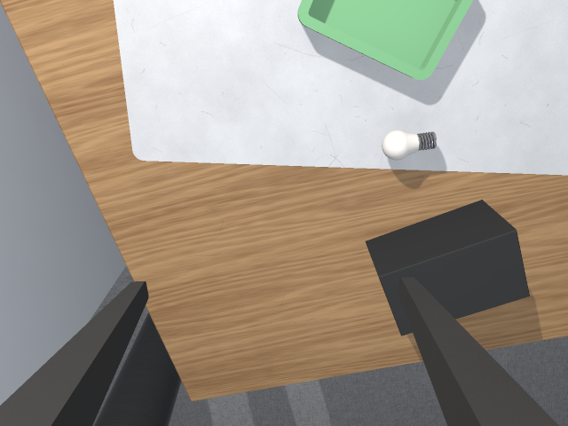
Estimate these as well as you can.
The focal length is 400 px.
> Distance from the box @ (x=453, y=261) to the bulb @ (x=406, y=143), in millimeters? No need to be exact.
98 mm
> How far back from the lens is the box @ (x=453, y=261), in millimeters? No need to be exact.
The box @ (x=453, y=261) sits about 311 mm away.
> Depth of point (x=58, y=400) from the viewer, in millimeters? No need to be exact.
The depth is 87 mm.
> What's the distance from my viewpoint to point (x=155, y=82), in millimeters? No need to be exact.
About 313 mm from the camera.
> Calculate the distance from point (x=278, y=397) to the tray @ (x=390, y=29). (Unit: millimeters) No need to be exact.
approx 1449 mm
